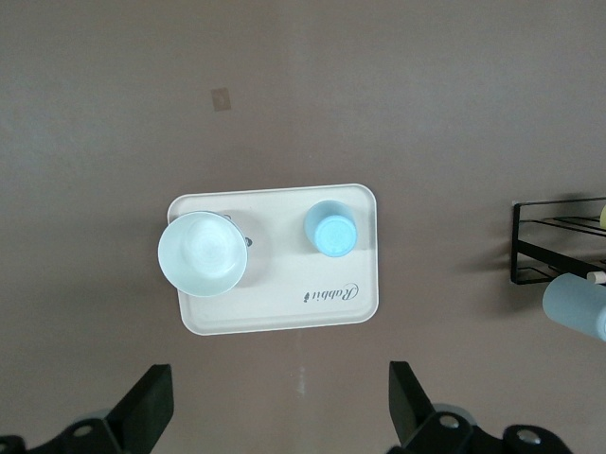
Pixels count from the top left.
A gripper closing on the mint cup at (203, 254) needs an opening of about 12 centimeters.
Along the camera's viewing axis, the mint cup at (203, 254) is 54 centimeters out.
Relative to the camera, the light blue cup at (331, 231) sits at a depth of 44 centimeters.
